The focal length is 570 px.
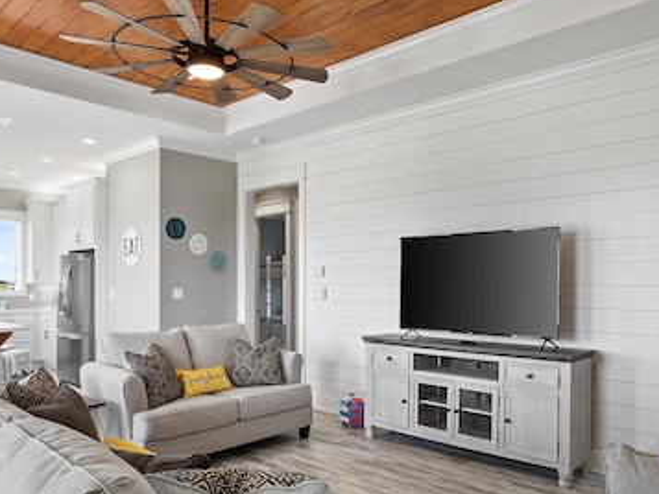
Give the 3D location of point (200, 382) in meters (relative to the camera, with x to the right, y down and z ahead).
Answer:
(-0.97, 1.03, 4.27)

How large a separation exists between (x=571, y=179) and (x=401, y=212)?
1.50 meters

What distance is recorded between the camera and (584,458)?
11.8 feet

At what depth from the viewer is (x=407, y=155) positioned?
5004 mm

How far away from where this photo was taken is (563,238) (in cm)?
396

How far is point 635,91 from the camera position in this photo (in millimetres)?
3689

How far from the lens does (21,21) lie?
156 inches

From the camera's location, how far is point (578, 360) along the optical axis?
353cm

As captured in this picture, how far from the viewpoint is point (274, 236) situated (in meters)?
6.82

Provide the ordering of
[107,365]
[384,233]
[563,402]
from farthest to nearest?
[384,233] → [107,365] → [563,402]

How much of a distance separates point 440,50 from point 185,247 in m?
3.46

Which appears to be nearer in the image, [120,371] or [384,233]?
[120,371]

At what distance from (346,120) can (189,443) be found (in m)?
3.11

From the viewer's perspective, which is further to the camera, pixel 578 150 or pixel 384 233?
pixel 384 233

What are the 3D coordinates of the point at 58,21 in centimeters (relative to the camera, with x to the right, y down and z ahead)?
(-178, -148, 396)

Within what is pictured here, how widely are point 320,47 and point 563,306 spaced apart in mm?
2388

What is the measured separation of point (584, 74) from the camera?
12.8ft

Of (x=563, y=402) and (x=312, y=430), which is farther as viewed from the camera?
(x=312, y=430)

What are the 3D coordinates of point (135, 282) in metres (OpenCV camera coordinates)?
(-2.13, 0.41, 6.37)

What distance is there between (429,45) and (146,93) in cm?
255

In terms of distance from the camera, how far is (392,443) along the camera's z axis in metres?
4.46

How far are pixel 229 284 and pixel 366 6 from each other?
3733 millimetres

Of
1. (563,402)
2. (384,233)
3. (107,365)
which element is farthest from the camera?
(384,233)
